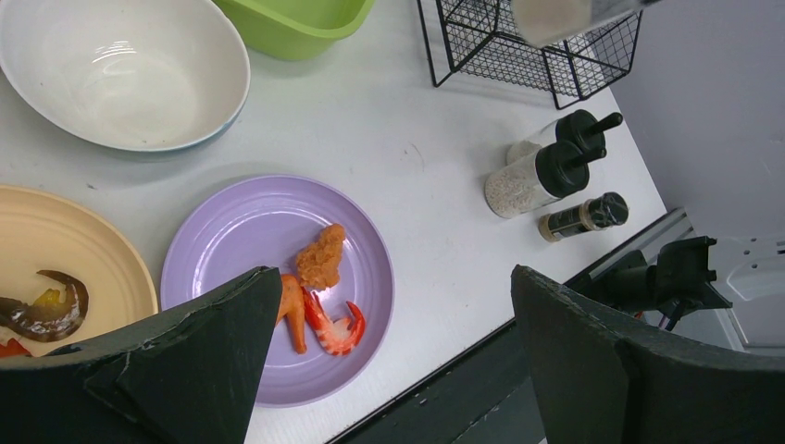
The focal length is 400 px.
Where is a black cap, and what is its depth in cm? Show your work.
Pixel: (563, 175)
Endpoints: (551, 144), (572, 193)
Apparent span = sqrt((572 - 551)**2 + (193 - 144)**2) = 53 px
Real span ~ 5.8 cm
Depth = focal length * real span / apparent span = 400 * 5.8 / 53 = 43.8 cm
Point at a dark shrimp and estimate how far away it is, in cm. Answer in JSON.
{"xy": [44, 323], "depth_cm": 27.0}
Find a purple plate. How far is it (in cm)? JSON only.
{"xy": [257, 222], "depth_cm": 35.8}
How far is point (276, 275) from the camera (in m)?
0.149
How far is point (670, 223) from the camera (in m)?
0.706
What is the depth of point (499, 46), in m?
0.588
